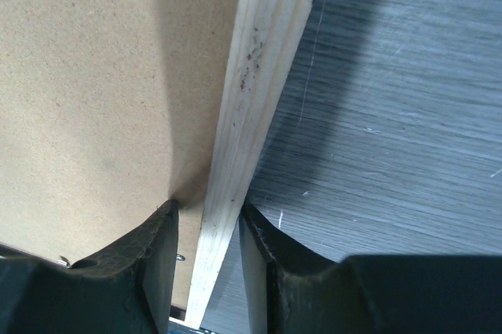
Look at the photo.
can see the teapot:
No
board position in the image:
(x=49, y=104)
